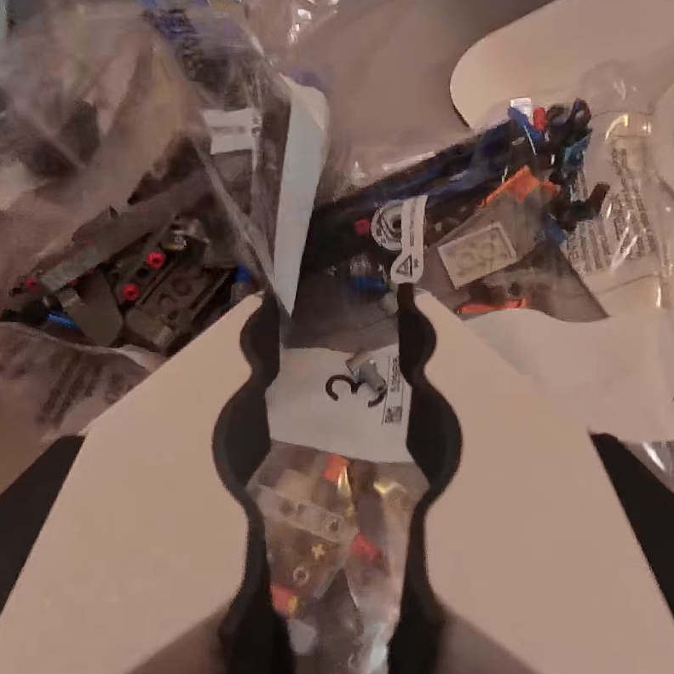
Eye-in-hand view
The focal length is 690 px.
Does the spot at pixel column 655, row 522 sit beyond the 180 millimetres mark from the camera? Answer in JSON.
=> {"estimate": false}
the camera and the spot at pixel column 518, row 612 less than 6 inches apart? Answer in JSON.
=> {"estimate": true}
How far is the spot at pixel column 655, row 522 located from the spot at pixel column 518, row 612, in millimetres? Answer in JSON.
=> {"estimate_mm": 23}
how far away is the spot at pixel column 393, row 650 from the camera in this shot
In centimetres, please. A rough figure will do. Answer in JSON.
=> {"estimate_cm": 19}
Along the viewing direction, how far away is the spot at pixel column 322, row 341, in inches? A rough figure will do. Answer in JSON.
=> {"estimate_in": 9}
